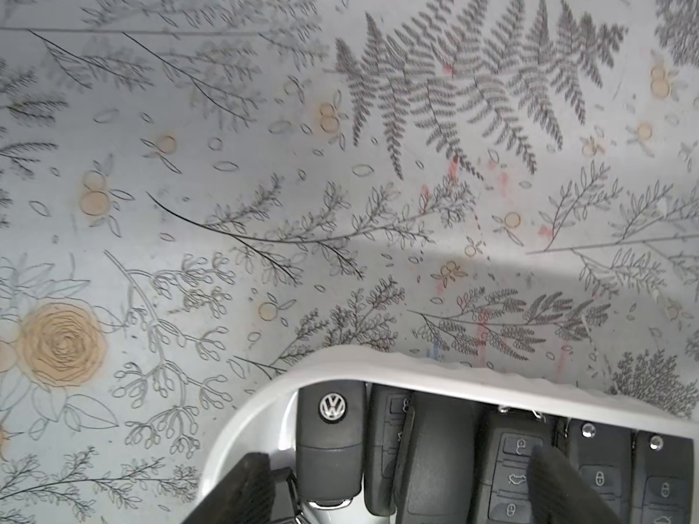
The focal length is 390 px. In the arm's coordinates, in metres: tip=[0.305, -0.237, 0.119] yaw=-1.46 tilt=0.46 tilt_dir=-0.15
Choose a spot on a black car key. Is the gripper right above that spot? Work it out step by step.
Black car key: pixel (331, 401)
Spot straight below the gripper: (367, 345)
Gap right in the image: about -0.017 m
Gap up in the image: about -0.019 m
Image right, in the arm's axes = (cos(yaw), sin(yaw)) = (cos(-1.46), sin(-1.46)) = (0.111, -0.994)
Image up, in the arm's axes = (-sin(yaw), cos(yaw)) = (0.994, 0.111)
Move = gap right * image right + gap up * image up = -0.017 * (0.111, -0.994) + (-0.019) * (0.994, 0.111) = (-0.021, 0.015) m
Target = tip + move = (0.305, -0.237) + (-0.021, 0.015) = (0.284, -0.222) m
Distance to move = sqrt((-0.021)^2 + 0.015^2) = 0.026 m
Lined up (within 0.02 m)? 0.026 >= 0.02, so no
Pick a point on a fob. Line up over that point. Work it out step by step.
Fob: pixel (431, 494)
Spot straight below the gripper: (367, 345)
Gap right in the image: about 0.028 m
Gap up in the image: about -0.057 m
Image right, in the arm's axes = (cos(yaw), sin(yaw)) = (cos(-1.46), sin(-1.46)) = (0.111, -0.994)
Image up, in the arm's axes = (-sin(yaw), cos(yaw)) = (0.994, 0.111)
Move = gap right * image right + gap up * image up = 0.028 * (0.111, -0.994) + (-0.057) * (0.994, 0.111) = (-0.054, -0.034) m
Target = tip + move = (0.305, -0.237) + (-0.054, -0.034) = (0.251, -0.271) m
Distance to move = sqrt((-0.054)^2 + (-0.034)^2) = 0.064 m
Already lined up (within 0.02 m)? 0.064 >= 0.02, so no
